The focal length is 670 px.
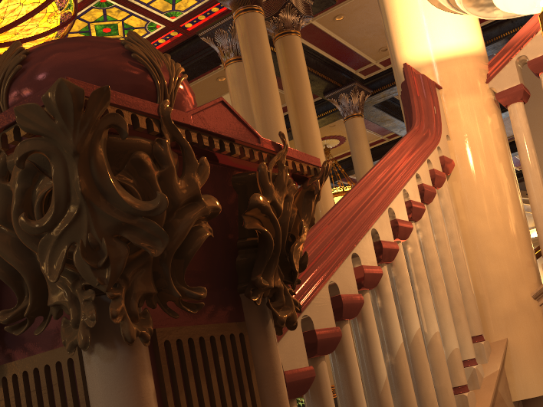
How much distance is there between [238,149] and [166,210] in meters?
0.16

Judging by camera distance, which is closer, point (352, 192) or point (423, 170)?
point (352, 192)

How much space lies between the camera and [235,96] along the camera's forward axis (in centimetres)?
914

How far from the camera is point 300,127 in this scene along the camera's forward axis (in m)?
8.50

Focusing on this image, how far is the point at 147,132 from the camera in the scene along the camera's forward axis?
75 cm

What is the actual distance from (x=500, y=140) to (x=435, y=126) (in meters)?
0.29

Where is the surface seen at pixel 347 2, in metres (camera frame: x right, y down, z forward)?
(1.07, -2.86, 10.00)

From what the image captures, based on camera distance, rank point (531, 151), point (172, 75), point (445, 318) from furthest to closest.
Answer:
point (531, 151), point (445, 318), point (172, 75)

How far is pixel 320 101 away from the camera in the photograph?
43.4 feet

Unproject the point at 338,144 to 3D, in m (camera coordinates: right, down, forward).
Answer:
(1.58, -1.37, 15.97)

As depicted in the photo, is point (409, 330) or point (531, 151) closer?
point (409, 330)

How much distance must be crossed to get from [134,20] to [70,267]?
364 inches

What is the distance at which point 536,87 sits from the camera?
1193cm

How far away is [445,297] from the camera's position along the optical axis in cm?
194

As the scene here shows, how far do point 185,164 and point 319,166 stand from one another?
12.4 inches

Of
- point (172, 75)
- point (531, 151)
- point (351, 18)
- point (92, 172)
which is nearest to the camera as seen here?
point (92, 172)

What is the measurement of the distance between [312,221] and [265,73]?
7095 mm

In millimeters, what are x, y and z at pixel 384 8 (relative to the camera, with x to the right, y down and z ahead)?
(425, -737, 2632)

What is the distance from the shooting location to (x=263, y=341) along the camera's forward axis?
919 mm

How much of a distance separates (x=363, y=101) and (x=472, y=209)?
10132 mm

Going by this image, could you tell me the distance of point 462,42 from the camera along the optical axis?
8.02 ft

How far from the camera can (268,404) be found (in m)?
0.89

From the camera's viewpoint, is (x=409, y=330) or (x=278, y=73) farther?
(x=278, y=73)
